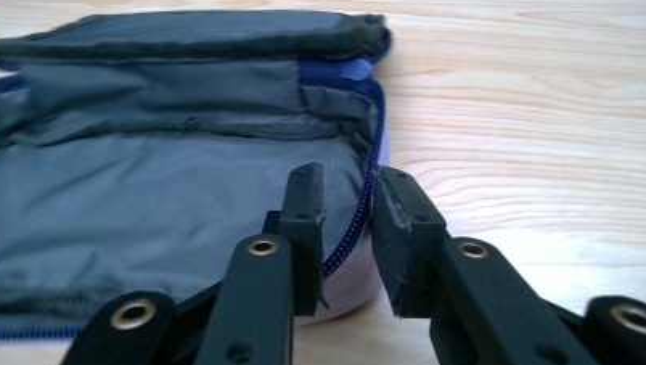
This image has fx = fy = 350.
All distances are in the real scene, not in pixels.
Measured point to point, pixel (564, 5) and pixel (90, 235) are 12.0 inches apart.
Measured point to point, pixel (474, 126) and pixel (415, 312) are 4.9 inches apart.
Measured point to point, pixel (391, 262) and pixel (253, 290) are 1.5 inches apart.
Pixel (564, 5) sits 8.9 inches from the camera.
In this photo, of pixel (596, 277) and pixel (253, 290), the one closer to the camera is pixel (253, 290).
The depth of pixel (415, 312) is 3.2 inches.
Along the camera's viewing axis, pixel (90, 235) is 6.1 inches out.
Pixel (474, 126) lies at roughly 6.9 inches from the camera.
